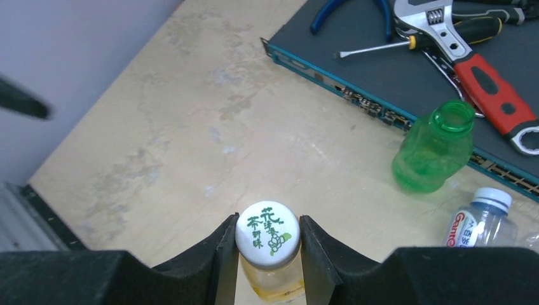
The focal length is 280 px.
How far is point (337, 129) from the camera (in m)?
0.403
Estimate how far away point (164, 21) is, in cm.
61.9
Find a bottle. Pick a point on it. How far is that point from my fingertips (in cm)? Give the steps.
Where the fingertips would meet: pixel (269, 223), depth ≈ 14.6 cm
Bottle: pixel (436, 146), depth ≈ 23.9 cm
Ahead = object depth - fingertip depth = 23.9 - 14.6 = 9.3 cm
Right of the fingertips ≈ 14.4 cm
Down from the fingertips ≈ -4.4 cm
Distance = √(ahead² + right² + down²) = √(9.3² + 14.4² + (-4.4)²) = 17.7 cm
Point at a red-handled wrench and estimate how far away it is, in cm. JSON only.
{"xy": [425, 17], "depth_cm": 34.8}
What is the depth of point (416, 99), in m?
0.345
